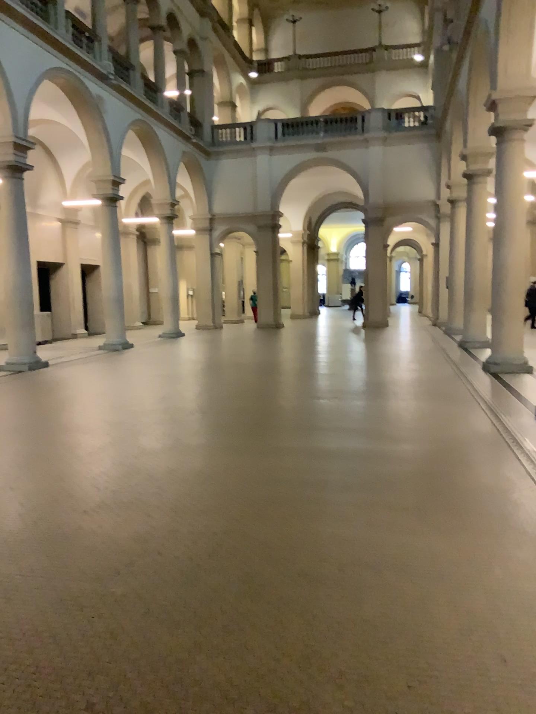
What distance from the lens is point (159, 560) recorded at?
333 cm

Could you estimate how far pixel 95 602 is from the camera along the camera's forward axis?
2.89 m

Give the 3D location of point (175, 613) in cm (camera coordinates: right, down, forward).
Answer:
(-43, 124, 278)

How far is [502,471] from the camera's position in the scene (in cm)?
470

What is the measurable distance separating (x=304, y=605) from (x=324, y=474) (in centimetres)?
197

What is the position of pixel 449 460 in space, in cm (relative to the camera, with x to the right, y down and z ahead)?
(153, 93, 497)

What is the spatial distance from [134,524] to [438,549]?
6.24 feet

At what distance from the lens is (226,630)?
2.64 meters

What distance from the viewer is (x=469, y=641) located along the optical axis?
8.31 ft

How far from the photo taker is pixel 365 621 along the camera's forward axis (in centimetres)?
270

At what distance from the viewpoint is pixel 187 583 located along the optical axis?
3.07m

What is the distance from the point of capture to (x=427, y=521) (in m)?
3.80

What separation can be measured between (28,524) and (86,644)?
1.55 m

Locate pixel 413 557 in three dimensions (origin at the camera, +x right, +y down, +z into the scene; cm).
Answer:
(82, 117, 331)

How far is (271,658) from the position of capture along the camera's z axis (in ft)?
8.04
